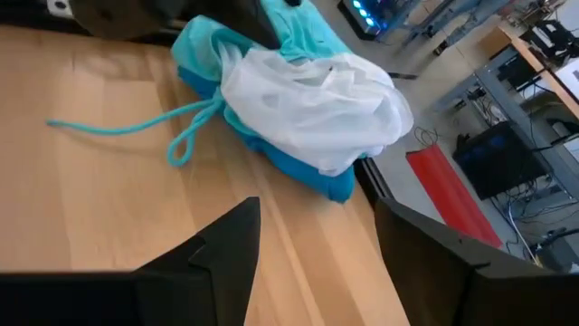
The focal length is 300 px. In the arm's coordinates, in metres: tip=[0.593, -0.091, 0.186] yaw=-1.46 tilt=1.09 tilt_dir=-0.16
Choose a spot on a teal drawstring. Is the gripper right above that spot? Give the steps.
Teal drawstring: at (126, 130)
Where the gripper would land: (195, 309)
Offset right in the picture ≈ -0.099 m
Offset up in the picture ≈ 0.142 m
Picture right, in the arm's axes = (cos(yaw), sin(yaw)) = (cos(-1.46), sin(-1.46)) = (0.111, -0.994)
Picture up, in the arm's axes = (-sin(yaw), cos(yaw)) = (0.994, 0.111)
Move = offset right × picture right + offset up × picture up = -0.099 × (0.111, -0.994) + 0.142 × (0.994, 0.111) = (0.130, 0.114) m
New position = tip + move = (0.593, -0.091) + (0.130, 0.114) = (0.723, 0.023) m
Distance to move = √(0.130² + 0.114²) = 0.173 m
Lined up (within 0.02 m)? 0.173 ≥ 0.02, so no
